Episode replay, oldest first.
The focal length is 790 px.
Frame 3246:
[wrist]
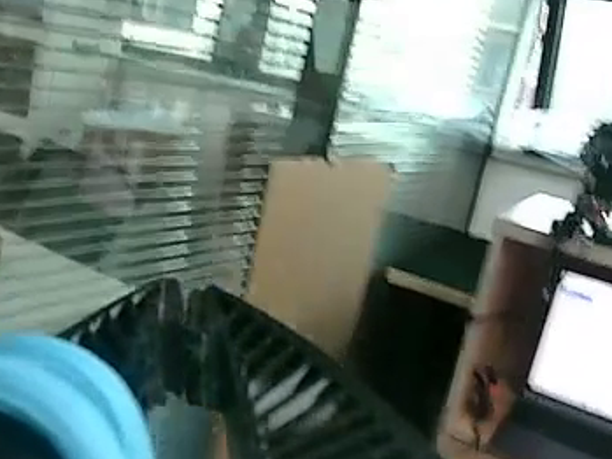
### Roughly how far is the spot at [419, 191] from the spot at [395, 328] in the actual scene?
0.29 m.

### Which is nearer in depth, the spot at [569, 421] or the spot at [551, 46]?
The spot at [569, 421].

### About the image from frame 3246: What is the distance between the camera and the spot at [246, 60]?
1.03 m.

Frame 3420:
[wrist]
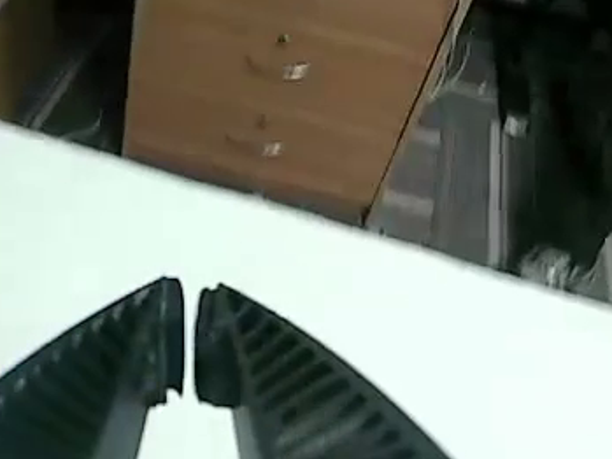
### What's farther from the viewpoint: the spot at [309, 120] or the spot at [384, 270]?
The spot at [309, 120].

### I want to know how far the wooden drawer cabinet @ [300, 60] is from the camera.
1.34 m.

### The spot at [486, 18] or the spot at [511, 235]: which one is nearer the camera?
The spot at [511, 235].

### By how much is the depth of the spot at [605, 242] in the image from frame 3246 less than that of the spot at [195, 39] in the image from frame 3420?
0.25 m.

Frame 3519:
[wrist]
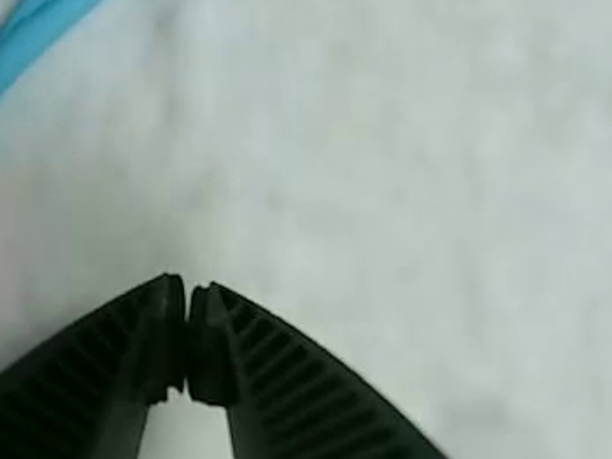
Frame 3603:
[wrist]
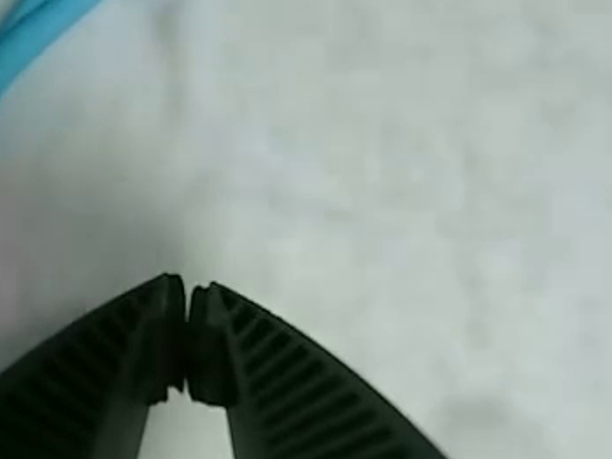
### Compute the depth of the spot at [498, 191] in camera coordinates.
0.17 m.

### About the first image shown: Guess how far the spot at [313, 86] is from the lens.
1.18 m.

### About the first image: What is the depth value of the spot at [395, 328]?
1.71 m.

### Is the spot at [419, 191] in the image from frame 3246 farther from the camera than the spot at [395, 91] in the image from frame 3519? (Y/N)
Y.

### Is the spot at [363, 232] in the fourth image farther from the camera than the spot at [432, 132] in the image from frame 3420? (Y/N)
N.

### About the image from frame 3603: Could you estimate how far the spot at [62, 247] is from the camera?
0.16 m.

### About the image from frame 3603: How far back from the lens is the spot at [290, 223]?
0.16 m.

